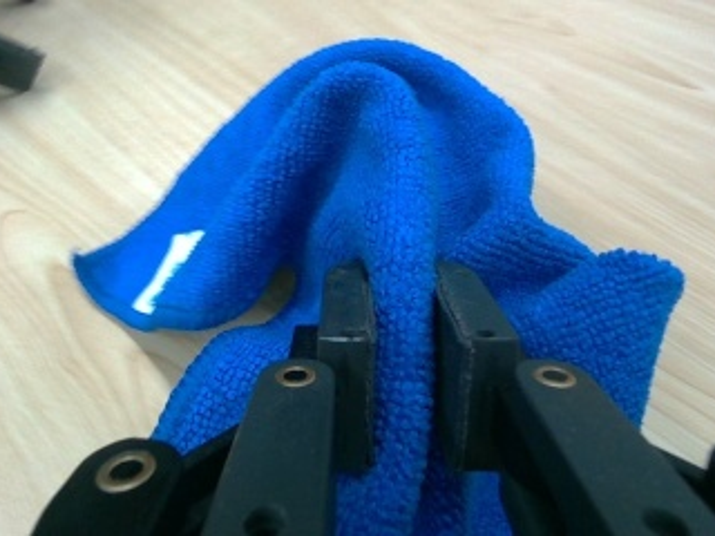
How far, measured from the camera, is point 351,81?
0.134 metres

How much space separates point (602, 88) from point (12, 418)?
294 millimetres

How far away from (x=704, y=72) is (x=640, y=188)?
0.100 metres

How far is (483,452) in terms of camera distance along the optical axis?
0.075 metres

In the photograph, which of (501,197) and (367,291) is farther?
(501,197)

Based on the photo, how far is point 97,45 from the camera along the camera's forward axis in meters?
0.279

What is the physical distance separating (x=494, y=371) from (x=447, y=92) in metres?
0.112

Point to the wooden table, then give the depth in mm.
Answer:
[664,123], 233 mm

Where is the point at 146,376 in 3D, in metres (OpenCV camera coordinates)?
(-0.073, 0.038, 0.167)

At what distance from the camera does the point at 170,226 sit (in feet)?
0.593

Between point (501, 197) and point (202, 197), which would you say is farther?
point (202, 197)

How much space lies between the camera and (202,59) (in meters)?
0.269

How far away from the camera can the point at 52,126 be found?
241mm

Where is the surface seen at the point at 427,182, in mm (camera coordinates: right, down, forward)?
(17, -20, 115)

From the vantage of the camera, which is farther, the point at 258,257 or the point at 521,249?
the point at 258,257

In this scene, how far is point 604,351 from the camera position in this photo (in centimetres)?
9.2

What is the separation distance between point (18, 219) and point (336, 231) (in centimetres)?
15.6

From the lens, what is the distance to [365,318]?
8.1 centimetres
